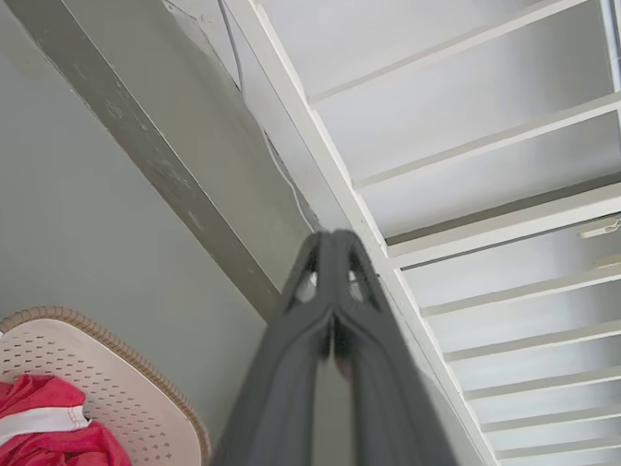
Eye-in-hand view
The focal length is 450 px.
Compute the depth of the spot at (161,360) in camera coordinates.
64.1 cm
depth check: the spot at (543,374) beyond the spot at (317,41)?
yes
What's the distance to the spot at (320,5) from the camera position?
87.2 cm
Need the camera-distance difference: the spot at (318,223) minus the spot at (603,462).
-23.0 cm
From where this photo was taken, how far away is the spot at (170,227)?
73.7 cm
